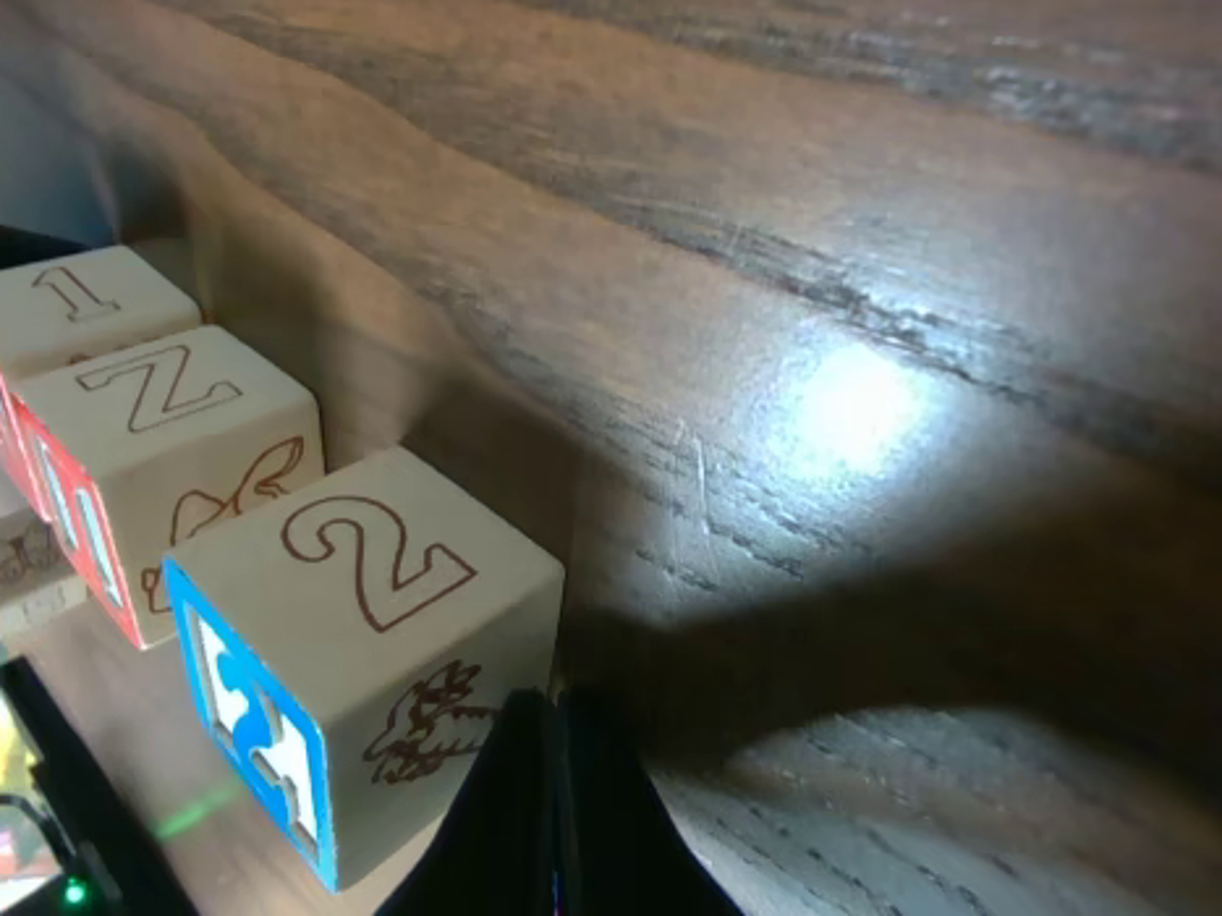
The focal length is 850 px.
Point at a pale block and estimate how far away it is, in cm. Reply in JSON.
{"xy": [370, 598], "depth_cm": 8.2}
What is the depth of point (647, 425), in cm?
7.2
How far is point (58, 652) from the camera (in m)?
0.424
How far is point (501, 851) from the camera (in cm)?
6.3
